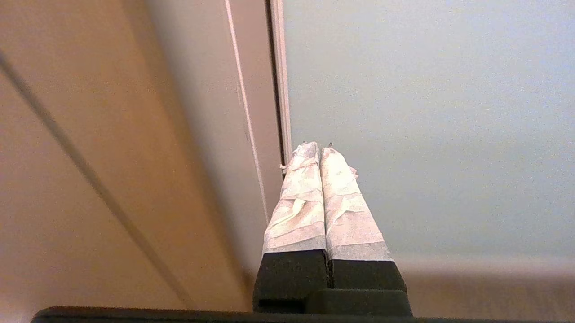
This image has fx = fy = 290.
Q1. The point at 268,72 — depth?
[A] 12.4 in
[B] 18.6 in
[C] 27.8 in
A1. B

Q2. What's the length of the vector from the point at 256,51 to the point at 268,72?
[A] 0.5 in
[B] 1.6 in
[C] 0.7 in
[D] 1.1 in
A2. B

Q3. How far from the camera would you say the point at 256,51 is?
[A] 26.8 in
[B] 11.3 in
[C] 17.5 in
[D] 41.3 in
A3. C

